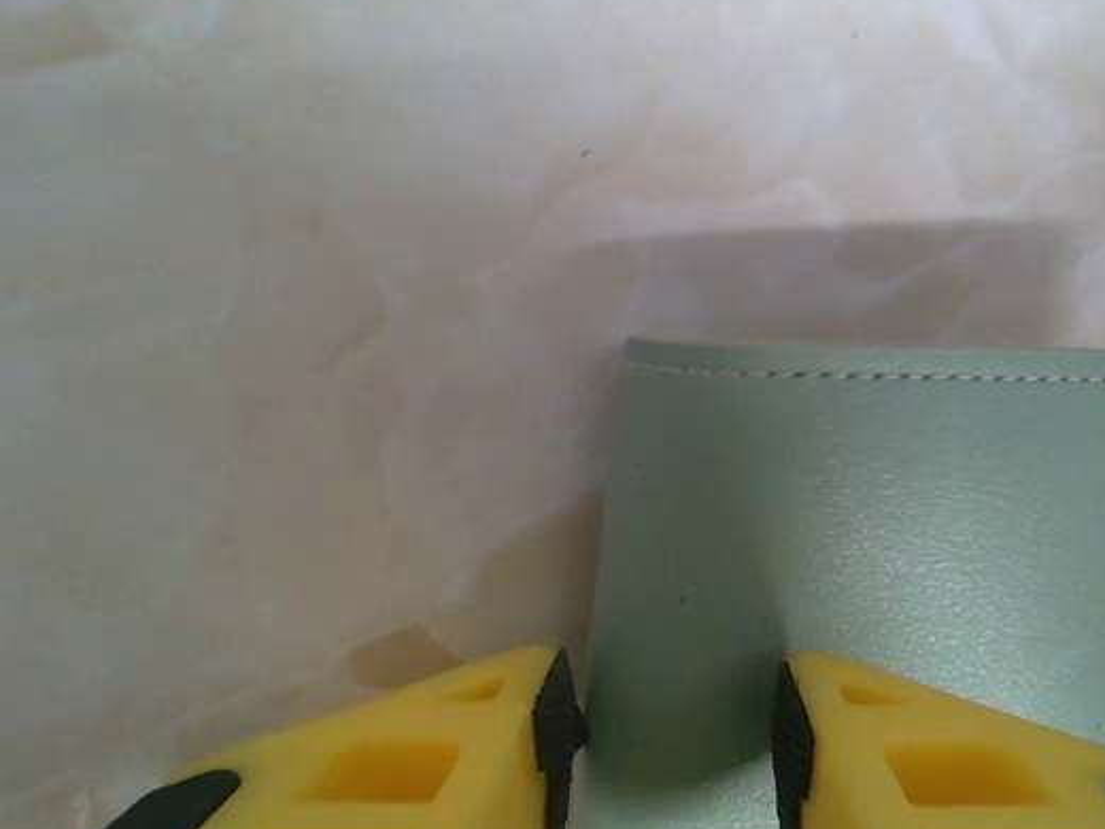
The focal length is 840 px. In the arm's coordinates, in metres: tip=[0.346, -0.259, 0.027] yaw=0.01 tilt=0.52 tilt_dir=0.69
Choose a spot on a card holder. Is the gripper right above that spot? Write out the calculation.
Card holder: at (893, 528)
Spot straight below the gripper: (673, 690)
Offset right in the image: about 0.022 m
Offset up in the image: about 0.019 m
Image right, in the arm's axes = (cos(yaw), sin(yaw)) = (cos(0.01), sin(0.01)) = (1.000, 0.010)
Image up, in the arm's axes = (-sin(yaw), cos(yaw)) = (-0.010, 1.000)
Move = offset right * image right + offset up * image up = 0.022 * (1.000, 0.010) + 0.019 * (-0.010, 1.000) = (0.022, 0.019) m
New position = tip + move = (0.346, -0.259) + (0.022, 0.019) = (0.368, -0.240) m
Length of the move = sqrt(0.022^2 + 0.019^2) = 0.029 m
Lined up (within 0.02 m)? 0.029 >= 0.02, so no
